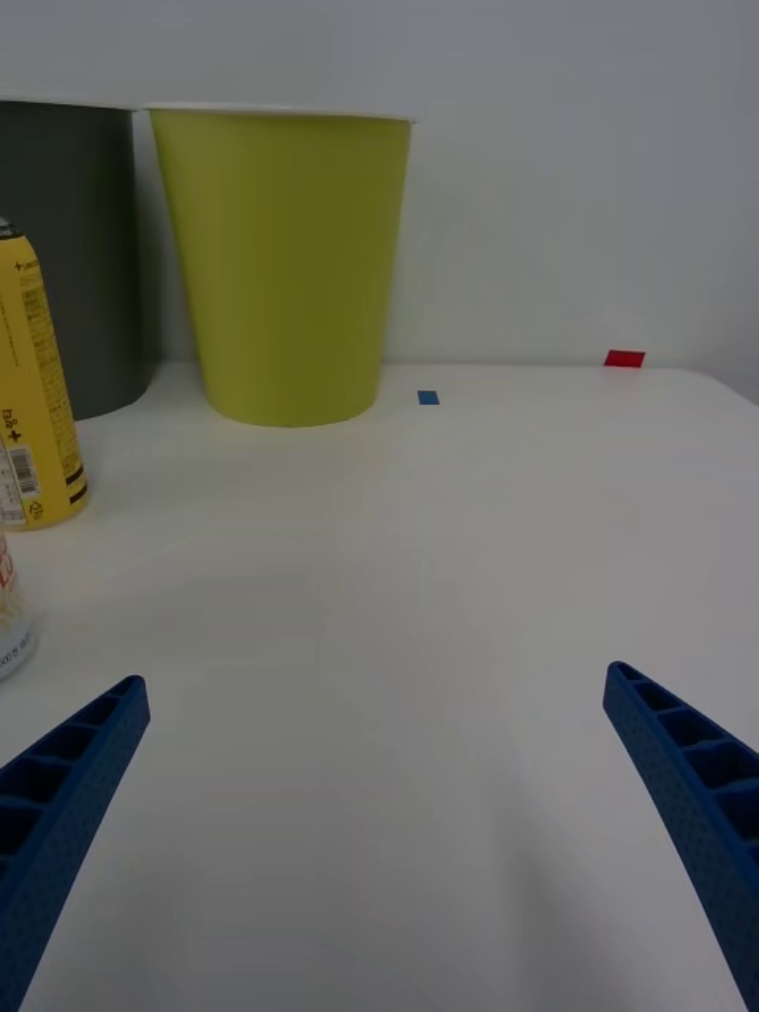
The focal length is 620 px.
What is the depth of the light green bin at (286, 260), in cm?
44.9
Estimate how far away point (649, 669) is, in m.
0.299
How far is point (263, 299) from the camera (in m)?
0.463
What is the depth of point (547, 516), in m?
0.419
